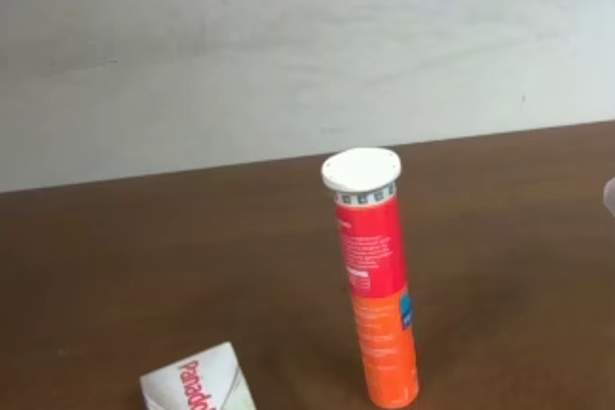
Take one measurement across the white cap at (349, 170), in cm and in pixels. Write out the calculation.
True size ≈ 3.4 cm
Endpoints: (321, 170), (399, 170)
Apparent size = 399 − 321 = 78 px
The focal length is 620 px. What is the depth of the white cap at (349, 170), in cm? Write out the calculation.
Distance from the camera = focal length × true size ÷ apparent size = 620 × 3.4 ÷ 78 = 27.0 cm
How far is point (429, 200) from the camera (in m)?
0.524
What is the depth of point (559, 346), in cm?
35.5
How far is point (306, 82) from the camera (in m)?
0.605
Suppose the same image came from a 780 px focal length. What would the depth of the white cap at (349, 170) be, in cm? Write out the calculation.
Distance from the camera = focal length × true size ÷ apparent size = 780 × 3.4 ÷ 78 = 34.0 cm
